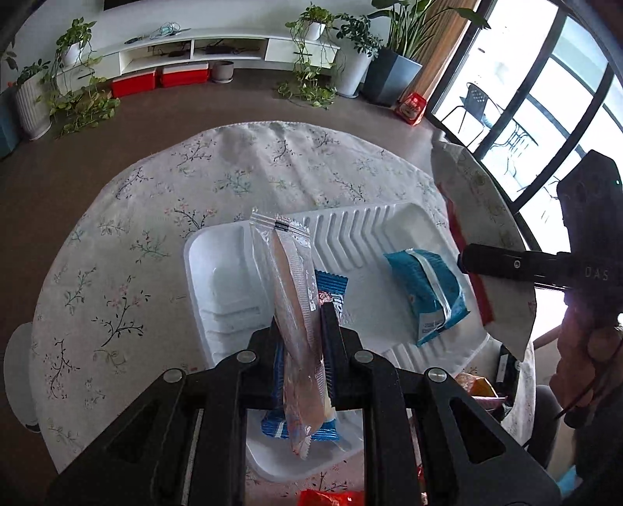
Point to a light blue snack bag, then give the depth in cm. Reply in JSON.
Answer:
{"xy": [428, 292], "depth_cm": 21.1}

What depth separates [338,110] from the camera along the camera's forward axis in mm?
1499

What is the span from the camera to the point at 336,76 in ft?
5.104

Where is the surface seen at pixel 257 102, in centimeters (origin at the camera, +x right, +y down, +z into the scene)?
(-28.4, -91.9, 128.4)

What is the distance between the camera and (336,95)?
1.663 meters

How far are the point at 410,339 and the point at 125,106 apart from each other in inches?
70.40

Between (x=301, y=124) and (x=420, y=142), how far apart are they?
68.55 inches

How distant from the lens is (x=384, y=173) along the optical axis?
13.49 inches

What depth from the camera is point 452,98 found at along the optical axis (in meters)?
1.886

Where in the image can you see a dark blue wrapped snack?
[331, 288]

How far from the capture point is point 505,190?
164.9 centimetres

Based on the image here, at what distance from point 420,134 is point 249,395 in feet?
7.376

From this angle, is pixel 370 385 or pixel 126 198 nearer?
pixel 370 385

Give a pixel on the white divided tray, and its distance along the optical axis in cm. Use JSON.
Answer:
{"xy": [218, 280], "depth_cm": 18.7}

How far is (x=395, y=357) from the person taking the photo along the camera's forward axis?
0.198 m

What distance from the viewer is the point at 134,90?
1068 millimetres

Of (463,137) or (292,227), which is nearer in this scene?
(292,227)

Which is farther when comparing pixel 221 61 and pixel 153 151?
pixel 221 61

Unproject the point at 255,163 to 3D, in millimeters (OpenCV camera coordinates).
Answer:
(-59, -106, 279)

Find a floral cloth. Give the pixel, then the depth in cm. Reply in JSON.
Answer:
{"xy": [136, 241], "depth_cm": 19.5}

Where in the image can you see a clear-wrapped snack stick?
(292, 280)

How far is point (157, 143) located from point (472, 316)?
126.7cm
